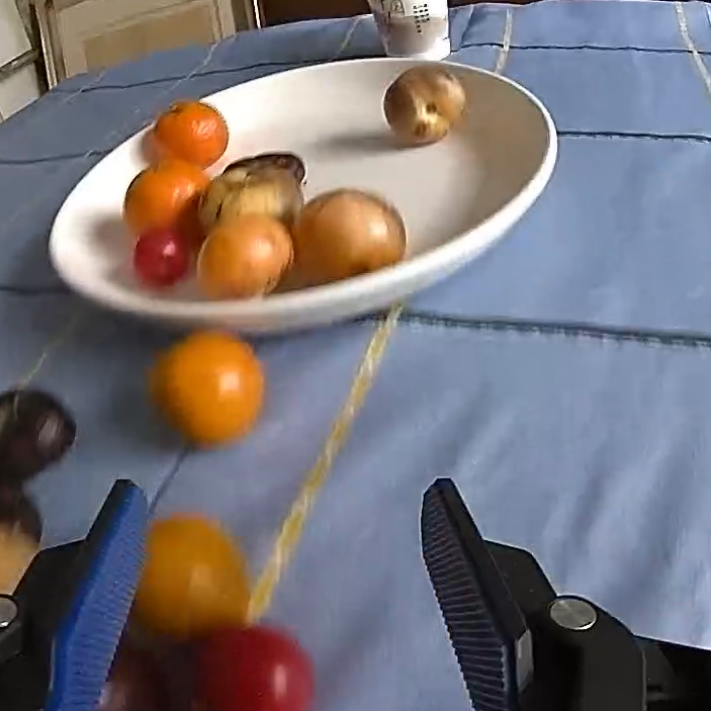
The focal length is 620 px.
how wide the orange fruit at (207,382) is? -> roughly 0.04 m
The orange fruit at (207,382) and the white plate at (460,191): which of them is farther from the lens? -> The white plate lies farther out.
